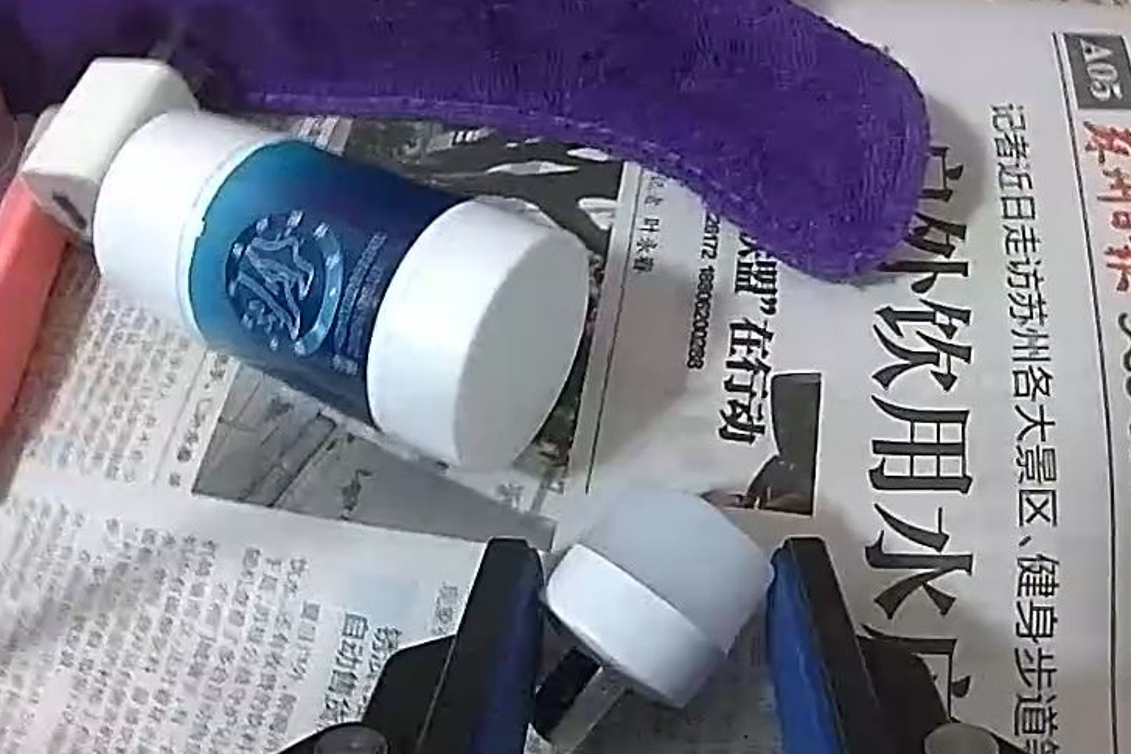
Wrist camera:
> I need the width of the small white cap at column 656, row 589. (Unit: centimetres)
2.2 centimetres
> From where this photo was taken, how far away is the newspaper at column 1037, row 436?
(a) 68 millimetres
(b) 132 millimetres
(b) 132 millimetres
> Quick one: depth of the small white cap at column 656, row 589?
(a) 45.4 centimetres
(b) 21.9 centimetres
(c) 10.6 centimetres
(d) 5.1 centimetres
(c) 10.6 centimetres
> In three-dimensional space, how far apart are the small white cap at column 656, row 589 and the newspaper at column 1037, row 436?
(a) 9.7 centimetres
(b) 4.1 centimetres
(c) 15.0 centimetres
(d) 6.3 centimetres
(d) 6.3 centimetres
